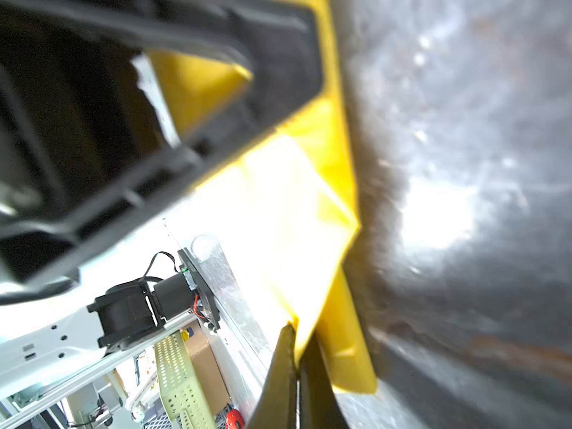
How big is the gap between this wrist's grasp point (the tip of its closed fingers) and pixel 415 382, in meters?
0.043

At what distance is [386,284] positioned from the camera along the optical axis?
6.6 centimetres

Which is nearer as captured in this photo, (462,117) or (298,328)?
(462,117)

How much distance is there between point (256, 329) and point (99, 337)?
25.8cm

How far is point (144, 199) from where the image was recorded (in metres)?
0.056

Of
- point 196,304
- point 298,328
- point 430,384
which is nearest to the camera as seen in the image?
point 430,384

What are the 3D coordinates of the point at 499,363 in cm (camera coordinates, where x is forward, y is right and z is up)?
(4.8, 4.4, -2.9)

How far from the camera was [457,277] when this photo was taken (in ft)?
0.161

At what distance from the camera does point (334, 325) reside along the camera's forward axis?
8.2cm

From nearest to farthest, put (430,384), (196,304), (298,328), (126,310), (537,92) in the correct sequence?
(537,92)
(430,384)
(298,328)
(126,310)
(196,304)

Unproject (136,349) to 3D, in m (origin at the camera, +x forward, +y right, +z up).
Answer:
(0.366, -0.214, -0.181)

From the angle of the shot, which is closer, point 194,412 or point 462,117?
point 462,117

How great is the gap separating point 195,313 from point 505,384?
1.429ft

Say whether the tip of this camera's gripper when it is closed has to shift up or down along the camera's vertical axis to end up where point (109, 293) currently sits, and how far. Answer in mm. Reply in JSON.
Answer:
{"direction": "down", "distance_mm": 58}

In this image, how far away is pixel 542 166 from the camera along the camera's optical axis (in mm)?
33

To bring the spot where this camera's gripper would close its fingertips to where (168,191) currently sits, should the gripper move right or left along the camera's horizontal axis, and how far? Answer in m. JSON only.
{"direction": "left", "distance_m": 0.031}

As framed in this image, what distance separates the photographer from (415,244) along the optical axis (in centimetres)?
5.4

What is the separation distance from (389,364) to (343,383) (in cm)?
2.0

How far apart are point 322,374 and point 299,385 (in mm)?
12

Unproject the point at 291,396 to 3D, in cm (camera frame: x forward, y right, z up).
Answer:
(6.6, 0.2, -4.5)

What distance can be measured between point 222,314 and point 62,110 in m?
0.327

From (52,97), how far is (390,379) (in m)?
0.116

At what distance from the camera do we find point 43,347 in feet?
0.994

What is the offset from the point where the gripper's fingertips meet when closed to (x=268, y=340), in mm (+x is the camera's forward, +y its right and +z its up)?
(90, -17, -42)

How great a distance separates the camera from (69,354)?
31.0 cm

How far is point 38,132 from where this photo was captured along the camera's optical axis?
0.172ft

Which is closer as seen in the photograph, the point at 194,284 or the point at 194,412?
the point at 194,284
